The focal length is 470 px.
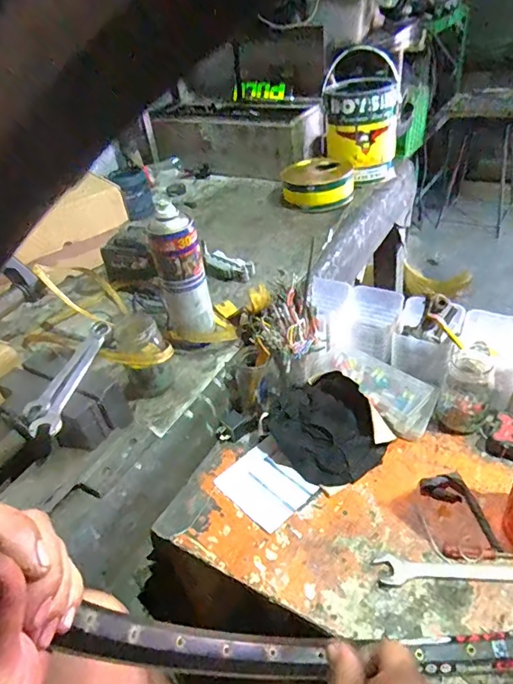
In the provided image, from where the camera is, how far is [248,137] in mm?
1228

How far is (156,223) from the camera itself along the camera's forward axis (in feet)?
1.993

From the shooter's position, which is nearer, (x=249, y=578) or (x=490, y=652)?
(x=490, y=652)

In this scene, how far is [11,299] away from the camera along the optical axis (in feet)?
2.359

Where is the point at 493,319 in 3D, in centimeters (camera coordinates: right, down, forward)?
(34.2, -3.3, 67.6)

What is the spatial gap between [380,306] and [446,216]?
152.8 centimetres

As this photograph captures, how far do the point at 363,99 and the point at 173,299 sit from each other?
2.241ft

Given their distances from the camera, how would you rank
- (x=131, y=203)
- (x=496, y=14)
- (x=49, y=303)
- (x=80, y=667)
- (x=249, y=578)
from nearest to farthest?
(x=80, y=667) → (x=249, y=578) → (x=49, y=303) → (x=131, y=203) → (x=496, y=14)

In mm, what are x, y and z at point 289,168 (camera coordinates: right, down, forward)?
(78, -412, 1114)

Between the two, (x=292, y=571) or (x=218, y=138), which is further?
(x=218, y=138)

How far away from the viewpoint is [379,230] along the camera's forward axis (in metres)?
1.080

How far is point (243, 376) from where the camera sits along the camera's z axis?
2.201 feet

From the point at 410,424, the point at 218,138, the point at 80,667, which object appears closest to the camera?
the point at 80,667

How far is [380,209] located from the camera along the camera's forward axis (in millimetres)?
1079

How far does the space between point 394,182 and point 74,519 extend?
3.360 ft

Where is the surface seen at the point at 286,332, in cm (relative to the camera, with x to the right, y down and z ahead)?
(4.4, -1.4, 68.4)

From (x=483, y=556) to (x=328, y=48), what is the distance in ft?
3.815

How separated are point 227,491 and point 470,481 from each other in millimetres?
302

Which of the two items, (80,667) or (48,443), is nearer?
(80,667)

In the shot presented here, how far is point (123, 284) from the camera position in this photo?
86.5 cm

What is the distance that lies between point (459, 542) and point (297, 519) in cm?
18.2

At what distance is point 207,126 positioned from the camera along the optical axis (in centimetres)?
121.5

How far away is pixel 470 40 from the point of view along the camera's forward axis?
6.242 ft
